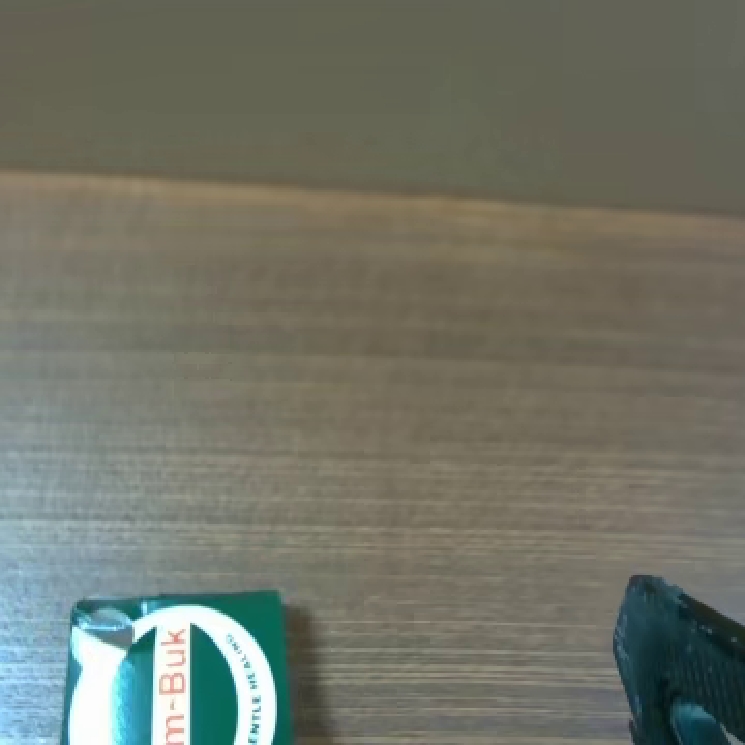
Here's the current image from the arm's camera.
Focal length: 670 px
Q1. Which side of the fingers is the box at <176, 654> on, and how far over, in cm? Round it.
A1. left 3 cm

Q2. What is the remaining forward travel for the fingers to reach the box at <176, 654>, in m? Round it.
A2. 0.06 m

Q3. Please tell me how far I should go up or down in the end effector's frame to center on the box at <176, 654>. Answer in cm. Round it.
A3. down 8 cm

